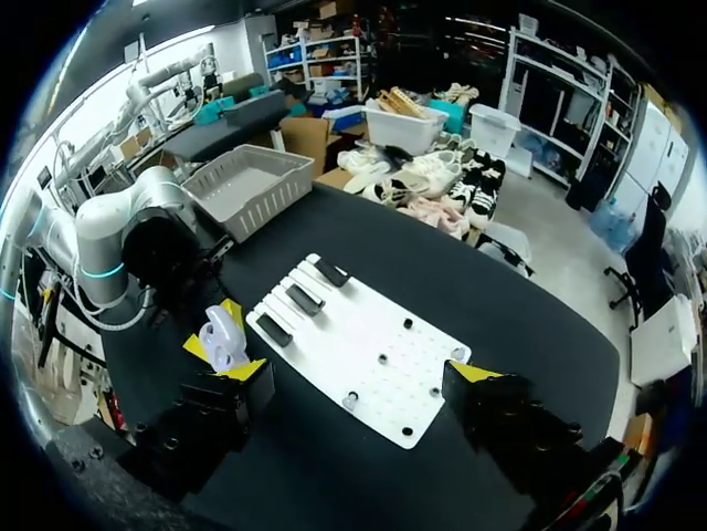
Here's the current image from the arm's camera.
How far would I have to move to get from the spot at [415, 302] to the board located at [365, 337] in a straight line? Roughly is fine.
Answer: 95 millimetres
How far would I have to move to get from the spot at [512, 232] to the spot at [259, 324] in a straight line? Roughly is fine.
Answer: 1733 millimetres
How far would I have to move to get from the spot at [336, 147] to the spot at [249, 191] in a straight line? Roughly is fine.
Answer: 1376 millimetres
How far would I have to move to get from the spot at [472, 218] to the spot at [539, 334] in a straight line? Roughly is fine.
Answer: 553 millimetres
